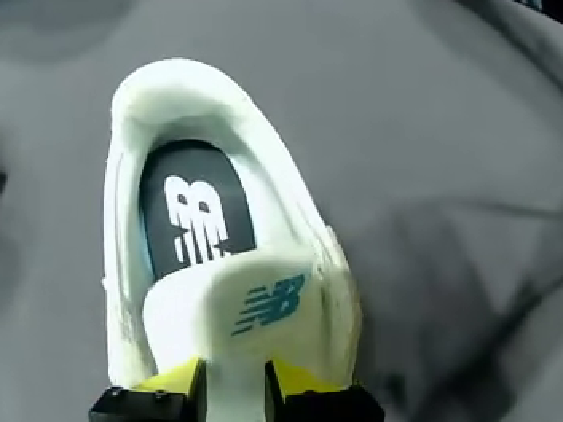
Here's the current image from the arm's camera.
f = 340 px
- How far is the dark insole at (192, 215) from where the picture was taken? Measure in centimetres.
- Estimated at 17.3 centimetres.
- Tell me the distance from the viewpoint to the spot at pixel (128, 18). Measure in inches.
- That's 10.2 inches.
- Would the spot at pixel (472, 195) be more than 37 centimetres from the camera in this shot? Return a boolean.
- False
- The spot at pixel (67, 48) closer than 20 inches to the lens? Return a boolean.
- True
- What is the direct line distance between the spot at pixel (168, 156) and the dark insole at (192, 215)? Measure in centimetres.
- About 3.4 centimetres.
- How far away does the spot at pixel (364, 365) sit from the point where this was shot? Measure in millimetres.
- 199 millimetres.
